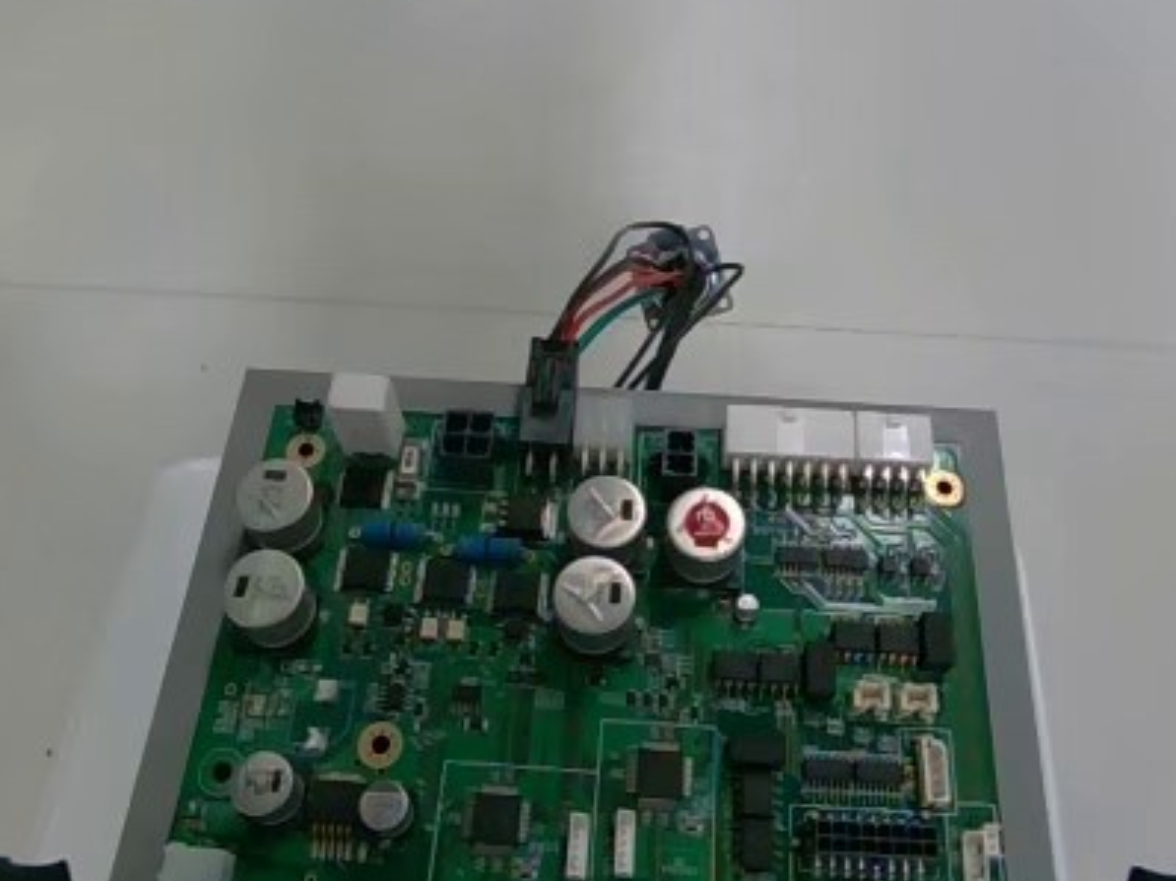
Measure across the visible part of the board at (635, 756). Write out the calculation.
True size ≈ 17.3 cm
Opposite edges: (195, 727), (994, 780)
Size in pixels = √((994 - 195)² + (780 - 727)²) = 801 px
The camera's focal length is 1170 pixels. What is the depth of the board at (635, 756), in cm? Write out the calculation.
Distance = focal length · true size / size in pixels = 1170 · 17.3 / 801 = 25.3 cm
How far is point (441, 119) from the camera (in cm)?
54.6
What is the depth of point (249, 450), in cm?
28.7
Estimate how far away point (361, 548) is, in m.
0.273
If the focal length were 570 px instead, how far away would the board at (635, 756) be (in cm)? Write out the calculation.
Distance = focal length · true size / size in pixels = 570 · 17.3 / 801 = 12.3 cm
